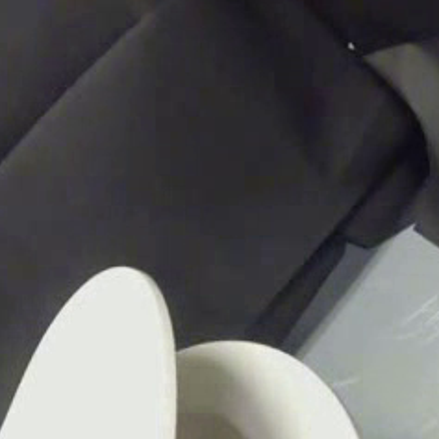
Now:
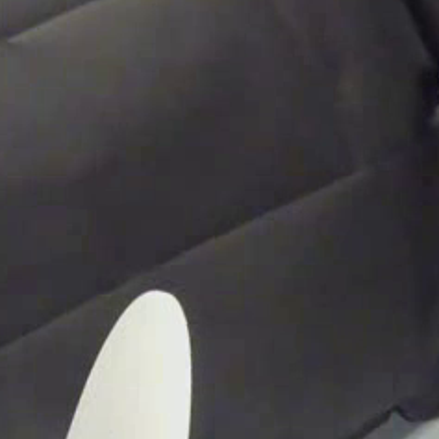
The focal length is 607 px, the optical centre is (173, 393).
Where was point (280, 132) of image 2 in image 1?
[36, 16]
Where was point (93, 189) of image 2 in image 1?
out of view
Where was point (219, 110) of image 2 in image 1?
out of view
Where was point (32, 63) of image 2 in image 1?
out of view
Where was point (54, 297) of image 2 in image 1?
out of view
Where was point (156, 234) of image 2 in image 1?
out of view
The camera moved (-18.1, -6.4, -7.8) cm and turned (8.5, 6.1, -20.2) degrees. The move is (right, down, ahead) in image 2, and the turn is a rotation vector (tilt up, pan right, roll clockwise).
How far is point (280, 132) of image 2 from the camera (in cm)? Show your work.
Same point in image 1: (36, 16)
Lens distortion: too large to triangulate
Depth ≈ 67.0 cm
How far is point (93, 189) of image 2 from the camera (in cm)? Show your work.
Same point in image 1: out of view, so can't triangulate
Depth ≈ 67.0 cm
